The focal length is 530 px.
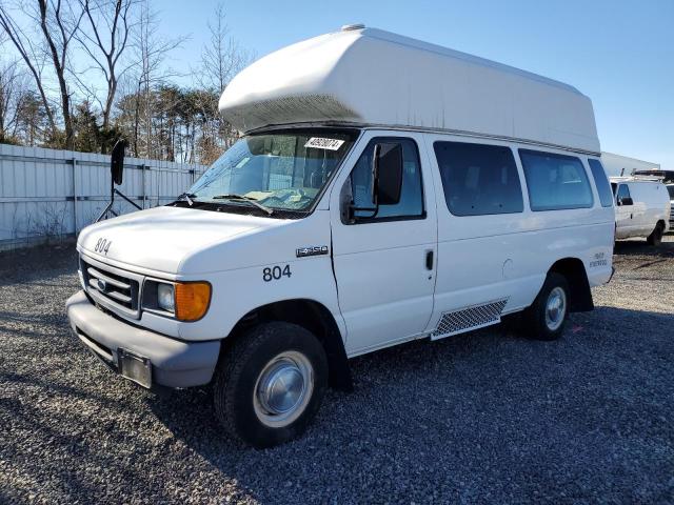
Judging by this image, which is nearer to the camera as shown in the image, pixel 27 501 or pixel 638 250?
pixel 27 501

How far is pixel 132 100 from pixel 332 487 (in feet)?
83.3

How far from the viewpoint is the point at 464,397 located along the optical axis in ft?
14.3

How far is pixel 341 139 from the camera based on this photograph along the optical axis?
12.6 ft

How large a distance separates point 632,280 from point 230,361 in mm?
10212

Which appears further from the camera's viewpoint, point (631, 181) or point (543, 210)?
point (631, 181)

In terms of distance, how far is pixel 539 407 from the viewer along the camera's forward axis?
4.22m

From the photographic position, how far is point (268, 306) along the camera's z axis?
348cm

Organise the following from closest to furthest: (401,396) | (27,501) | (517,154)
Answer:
(27,501), (401,396), (517,154)

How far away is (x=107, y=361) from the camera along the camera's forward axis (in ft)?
11.1

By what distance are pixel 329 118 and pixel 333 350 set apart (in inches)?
67.9

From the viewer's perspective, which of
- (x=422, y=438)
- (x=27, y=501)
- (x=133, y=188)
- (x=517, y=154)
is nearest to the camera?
(x=27, y=501)

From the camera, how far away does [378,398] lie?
13.9 feet

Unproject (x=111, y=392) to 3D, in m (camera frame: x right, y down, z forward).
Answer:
(-1.77, 1.10, 4.12)

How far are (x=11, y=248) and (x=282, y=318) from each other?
30.2 ft

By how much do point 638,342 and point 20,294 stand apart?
8.10 m

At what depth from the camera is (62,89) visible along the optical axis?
19672 mm

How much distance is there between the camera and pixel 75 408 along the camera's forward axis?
3.84 m

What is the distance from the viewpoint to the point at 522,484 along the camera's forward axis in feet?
10.4

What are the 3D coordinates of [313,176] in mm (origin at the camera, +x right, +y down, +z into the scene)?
(-170, -547, 3768)

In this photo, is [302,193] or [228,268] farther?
[302,193]

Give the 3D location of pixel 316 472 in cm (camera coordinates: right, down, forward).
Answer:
(-12, 134, 320)

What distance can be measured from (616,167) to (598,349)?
33.6 m
